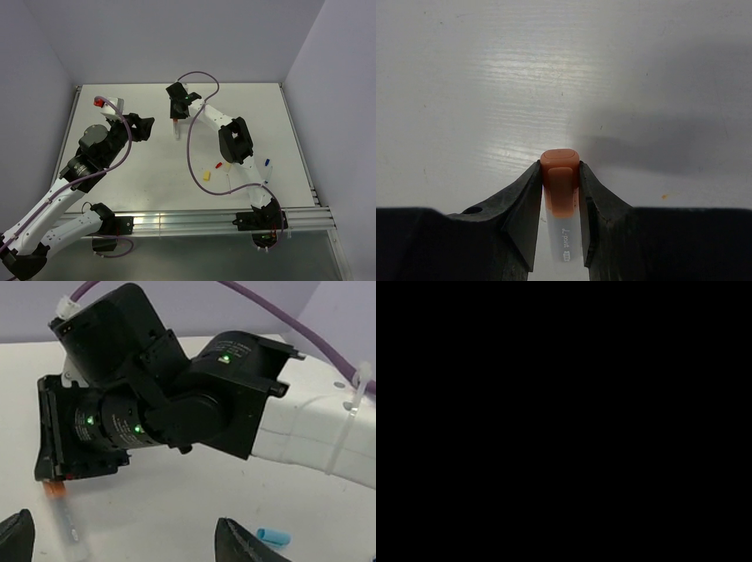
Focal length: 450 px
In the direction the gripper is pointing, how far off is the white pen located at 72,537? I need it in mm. 192 millimetres.
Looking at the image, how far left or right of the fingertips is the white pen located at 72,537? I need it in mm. 78 millimetres to the left.
